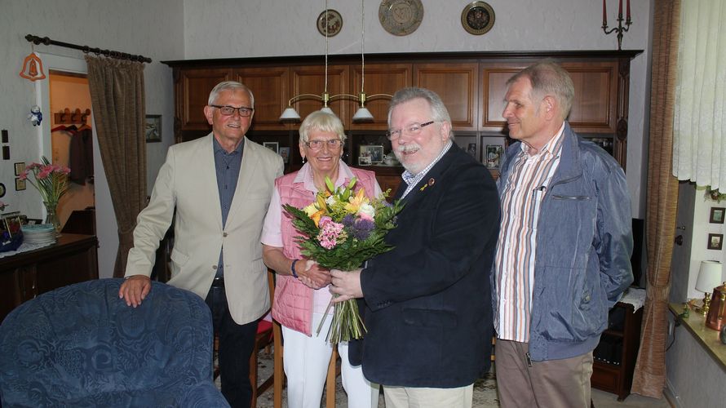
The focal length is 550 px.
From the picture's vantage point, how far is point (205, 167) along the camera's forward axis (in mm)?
2432

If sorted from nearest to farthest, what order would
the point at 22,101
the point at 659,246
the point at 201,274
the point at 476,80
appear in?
the point at 201,274, the point at 659,246, the point at 22,101, the point at 476,80

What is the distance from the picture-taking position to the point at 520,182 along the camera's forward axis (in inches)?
78.7

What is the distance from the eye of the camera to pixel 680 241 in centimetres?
346

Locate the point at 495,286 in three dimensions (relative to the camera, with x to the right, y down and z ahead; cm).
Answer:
(48, 30, 199)

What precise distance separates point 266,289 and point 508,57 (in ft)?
11.3

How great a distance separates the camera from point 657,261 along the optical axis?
133 inches

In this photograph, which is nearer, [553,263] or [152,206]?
[553,263]

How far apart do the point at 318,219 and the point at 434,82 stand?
357 centimetres

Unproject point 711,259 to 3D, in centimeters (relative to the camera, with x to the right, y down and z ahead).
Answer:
(205, 33, 321)

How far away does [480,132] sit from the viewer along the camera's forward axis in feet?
16.6

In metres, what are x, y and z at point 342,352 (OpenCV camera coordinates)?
(-0.09, 0.62, 2.30)

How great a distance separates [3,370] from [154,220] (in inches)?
31.0

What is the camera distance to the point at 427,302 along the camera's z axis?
168cm

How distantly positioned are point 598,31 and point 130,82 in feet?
14.8

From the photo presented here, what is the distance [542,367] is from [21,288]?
3154 millimetres

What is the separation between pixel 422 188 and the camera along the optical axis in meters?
1.75

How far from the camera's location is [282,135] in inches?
222

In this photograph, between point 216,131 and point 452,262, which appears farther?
point 216,131

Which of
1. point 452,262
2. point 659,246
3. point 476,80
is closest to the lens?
point 452,262

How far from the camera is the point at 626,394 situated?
358 cm

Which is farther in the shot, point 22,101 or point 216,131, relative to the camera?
point 22,101

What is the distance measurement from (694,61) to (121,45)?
188 inches
